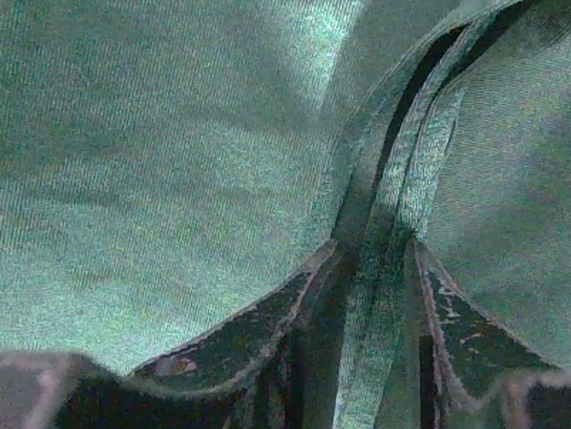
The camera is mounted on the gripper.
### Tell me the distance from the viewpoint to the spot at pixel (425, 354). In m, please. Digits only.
0.086

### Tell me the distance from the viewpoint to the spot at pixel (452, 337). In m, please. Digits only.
0.085

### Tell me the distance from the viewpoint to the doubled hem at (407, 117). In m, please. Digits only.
0.139

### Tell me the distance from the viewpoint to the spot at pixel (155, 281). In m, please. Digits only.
0.161

